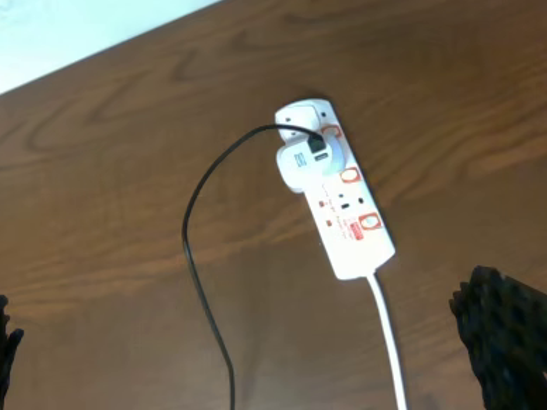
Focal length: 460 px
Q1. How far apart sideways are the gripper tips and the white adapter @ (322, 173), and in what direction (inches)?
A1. 4.3 inches right

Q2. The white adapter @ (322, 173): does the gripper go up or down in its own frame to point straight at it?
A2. down

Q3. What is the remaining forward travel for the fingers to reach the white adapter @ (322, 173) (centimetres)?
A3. 36.3 centimetres

